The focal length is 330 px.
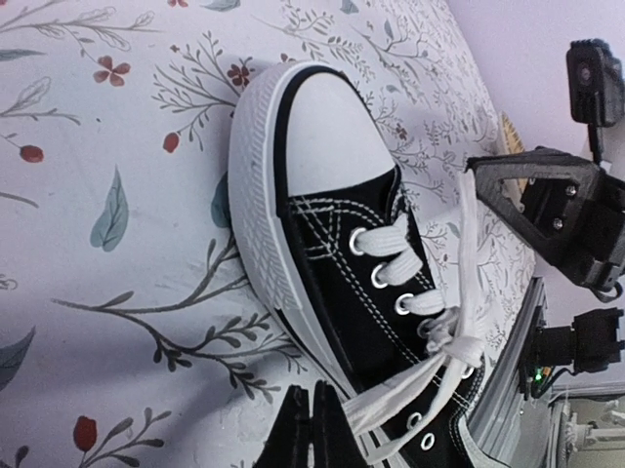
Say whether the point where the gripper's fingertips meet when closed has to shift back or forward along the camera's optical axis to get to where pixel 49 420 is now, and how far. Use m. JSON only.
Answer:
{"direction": "back", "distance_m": 0.030}

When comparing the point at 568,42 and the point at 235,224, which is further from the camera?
the point at 568,42

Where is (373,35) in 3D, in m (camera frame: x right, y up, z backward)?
(0.053, 0.161, -0.240)

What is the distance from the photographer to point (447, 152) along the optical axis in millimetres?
290

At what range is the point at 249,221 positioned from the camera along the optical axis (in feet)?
0.353

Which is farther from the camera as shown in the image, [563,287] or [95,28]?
[563,287]

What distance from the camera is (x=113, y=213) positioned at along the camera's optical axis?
0.300ft

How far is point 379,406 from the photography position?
10.5 cm

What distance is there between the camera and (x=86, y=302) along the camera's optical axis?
8.0cm

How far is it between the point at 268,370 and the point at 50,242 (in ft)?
0.288

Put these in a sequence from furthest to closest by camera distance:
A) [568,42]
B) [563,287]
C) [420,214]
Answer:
[563,287]
[568,42]
[420,214]

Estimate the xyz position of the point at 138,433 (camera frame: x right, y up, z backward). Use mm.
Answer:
(-53, -63, -80)

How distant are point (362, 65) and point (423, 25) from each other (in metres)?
0.230

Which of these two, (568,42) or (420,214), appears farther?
(568,42)

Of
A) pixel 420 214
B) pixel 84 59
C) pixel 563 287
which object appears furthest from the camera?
pixel 563 287

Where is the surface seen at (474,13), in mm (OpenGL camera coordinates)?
(351, 463, -549)

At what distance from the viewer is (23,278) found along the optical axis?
6.9cm

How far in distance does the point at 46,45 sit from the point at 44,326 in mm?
93

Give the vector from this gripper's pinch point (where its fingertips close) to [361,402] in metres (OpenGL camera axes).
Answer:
(0.018, -0.008, -0.011)

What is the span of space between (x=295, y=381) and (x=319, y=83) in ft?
0.376

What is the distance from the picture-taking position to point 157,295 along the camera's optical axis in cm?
9.7

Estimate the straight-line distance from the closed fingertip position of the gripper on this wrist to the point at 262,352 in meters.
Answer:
0.031

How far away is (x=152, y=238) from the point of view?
0.325ft

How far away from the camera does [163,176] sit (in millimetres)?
105

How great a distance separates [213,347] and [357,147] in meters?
0.087

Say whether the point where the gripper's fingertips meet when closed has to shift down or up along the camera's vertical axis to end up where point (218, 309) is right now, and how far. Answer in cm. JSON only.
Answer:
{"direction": "up", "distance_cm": 2.4}
